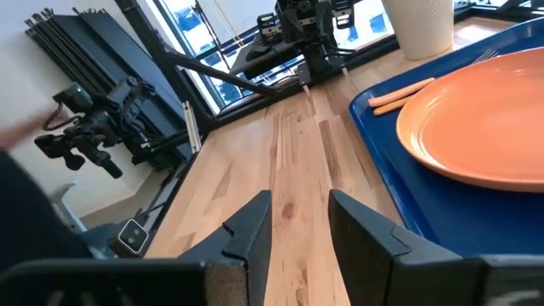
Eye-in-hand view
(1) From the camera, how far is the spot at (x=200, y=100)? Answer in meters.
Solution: 0.786 m
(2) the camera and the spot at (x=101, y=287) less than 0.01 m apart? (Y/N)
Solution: N
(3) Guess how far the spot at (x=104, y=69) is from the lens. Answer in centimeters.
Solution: 240.8 cm
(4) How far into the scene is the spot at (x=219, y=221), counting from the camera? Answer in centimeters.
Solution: 42.2 cm
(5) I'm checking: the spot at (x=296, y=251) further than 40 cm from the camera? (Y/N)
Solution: N
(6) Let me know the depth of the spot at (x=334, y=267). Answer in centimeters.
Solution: 27.2 cm
